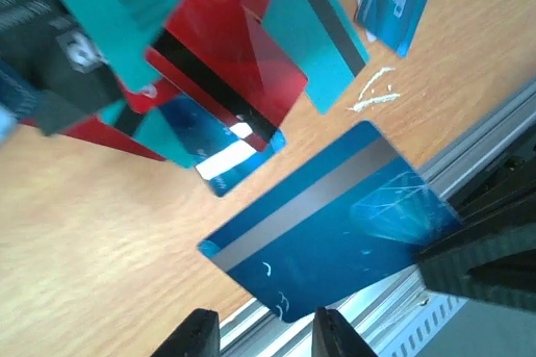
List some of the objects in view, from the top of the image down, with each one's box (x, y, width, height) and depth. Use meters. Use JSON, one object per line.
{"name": "red plastic card", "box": [117, 77, 63, 36], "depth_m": 0.201}
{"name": "red plastic card", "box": [22, 117, 142, 44], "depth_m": 0.191}

